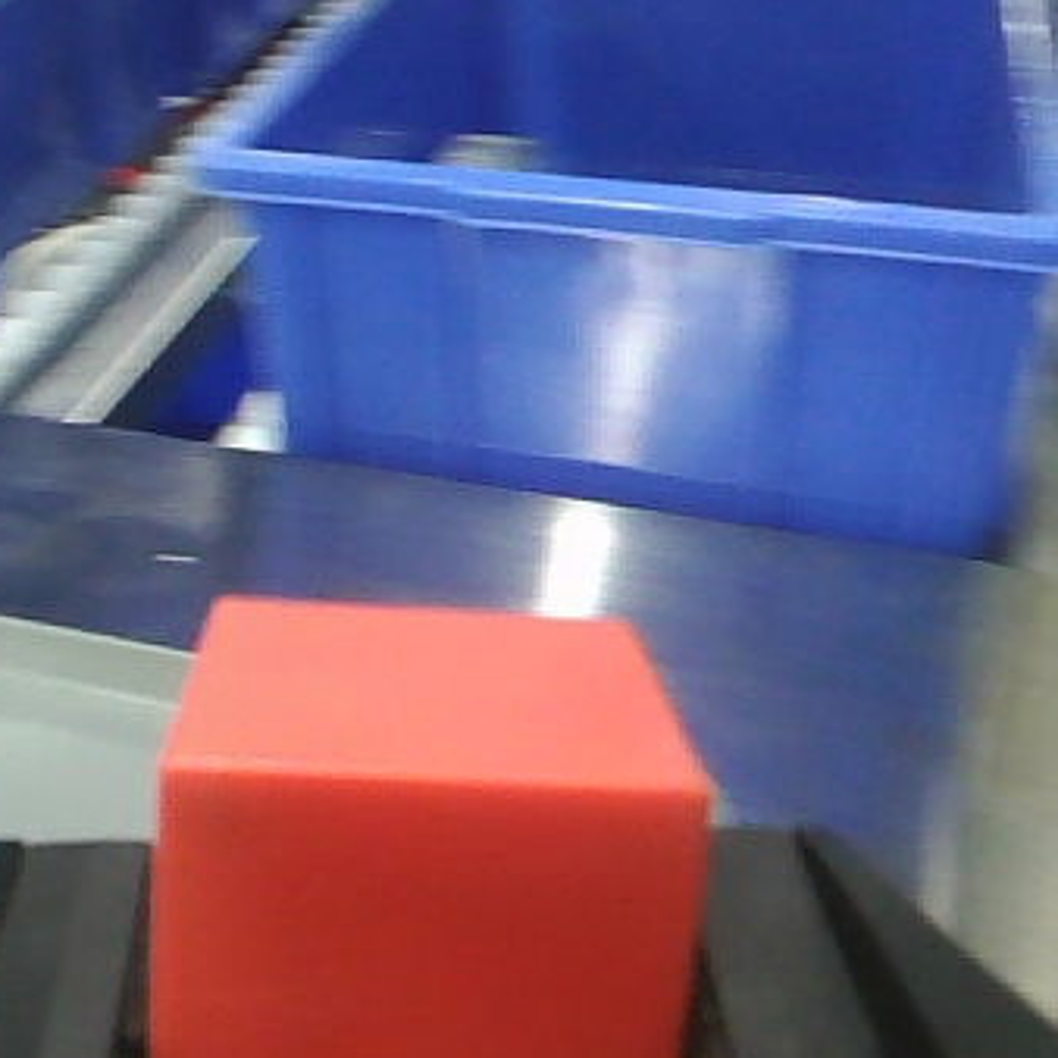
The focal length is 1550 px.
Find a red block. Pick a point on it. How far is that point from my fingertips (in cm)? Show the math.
Where the fingertips would meet: at (409, 908), depth ≈ 12.0 cm
Red block: at (427, 915), depth ≈ 9.6 cm
Ahead = object depth − fingertip depth = 9.6 − 12.0 = -2.4 cm
Right of the fingertips ≈ 0.1 cm
Down from the fingertips ≈ -0.6 cm
Distance = √(ahead² + right² + down²) = √((-2.4)² + 0.1² + (-0.6)²) = 2.5 cm
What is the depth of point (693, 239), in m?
0.58
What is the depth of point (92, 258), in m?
0.95
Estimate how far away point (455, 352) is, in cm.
66.1
